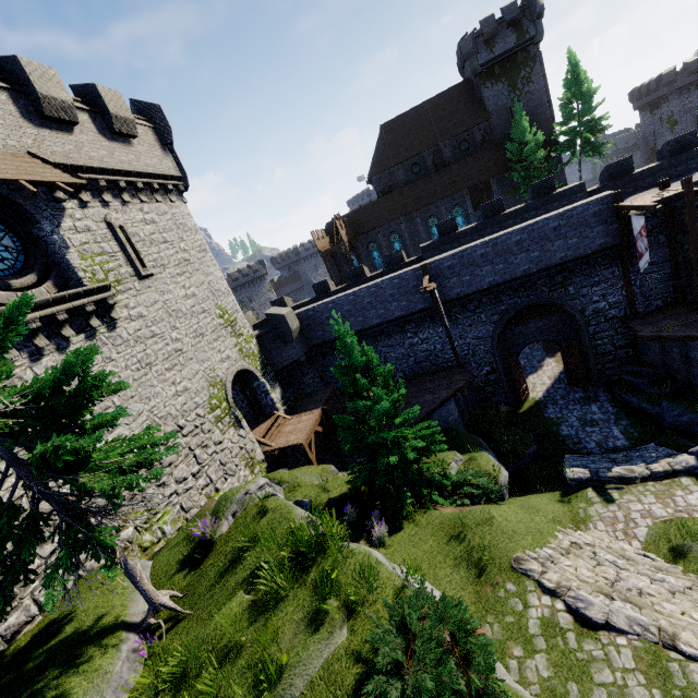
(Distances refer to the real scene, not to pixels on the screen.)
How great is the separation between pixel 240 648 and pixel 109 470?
165 inches

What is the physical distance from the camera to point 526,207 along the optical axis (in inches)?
850

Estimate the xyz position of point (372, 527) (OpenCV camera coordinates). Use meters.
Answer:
(0.81, 6.17, 12.08)

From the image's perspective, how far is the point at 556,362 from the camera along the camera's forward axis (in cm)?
2591

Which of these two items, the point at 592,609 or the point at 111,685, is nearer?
the point at 111,685

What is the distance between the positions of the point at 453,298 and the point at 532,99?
110 feet

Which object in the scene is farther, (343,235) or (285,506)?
(343,235)

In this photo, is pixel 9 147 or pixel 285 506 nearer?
pixel 285 506

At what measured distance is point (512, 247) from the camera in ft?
63.4

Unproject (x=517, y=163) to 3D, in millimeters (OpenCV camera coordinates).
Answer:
(18105, -19980, 37500)

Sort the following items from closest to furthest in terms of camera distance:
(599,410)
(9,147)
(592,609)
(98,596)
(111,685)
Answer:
(111,685), (592,609), (98,596), (9,147), (599,410)

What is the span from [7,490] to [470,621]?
11145 millimetres

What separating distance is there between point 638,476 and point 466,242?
15961 millimetres

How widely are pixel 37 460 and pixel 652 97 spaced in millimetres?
85923

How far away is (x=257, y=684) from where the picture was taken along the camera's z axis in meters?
5.88

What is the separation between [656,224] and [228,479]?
24312 millimetres

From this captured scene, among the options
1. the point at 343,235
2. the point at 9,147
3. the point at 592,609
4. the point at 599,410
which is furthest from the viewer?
the point at 343,235

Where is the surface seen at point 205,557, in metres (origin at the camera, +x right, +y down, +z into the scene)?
(-3.87, 5.64, 9.42)

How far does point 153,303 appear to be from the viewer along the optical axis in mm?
14891

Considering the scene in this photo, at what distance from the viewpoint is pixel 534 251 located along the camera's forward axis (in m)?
19.2

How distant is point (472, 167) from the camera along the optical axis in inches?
1591

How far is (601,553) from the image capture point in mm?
9625

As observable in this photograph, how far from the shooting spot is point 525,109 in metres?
39.2
